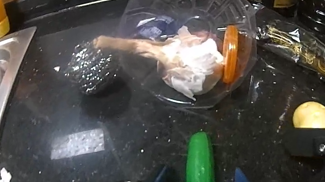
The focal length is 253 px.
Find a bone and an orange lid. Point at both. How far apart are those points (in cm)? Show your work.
Bone: at (126, 45), depth: about 16.8 cm
Orange lid: at (230, 54), depth: about 17.6 cm
Gap in the image plane: about 7.3 cm
Depth gap = 17.6 - 16.8 = 0.8 cm
Straight-line distance = sqrt(gap in the image plane^2 + depth gap^2) = sqrt(7.3^2 + 0.8^2) = 7.3 cm
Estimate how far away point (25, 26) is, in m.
0.32
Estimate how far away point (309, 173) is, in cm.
17.6
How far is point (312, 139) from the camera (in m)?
0.14
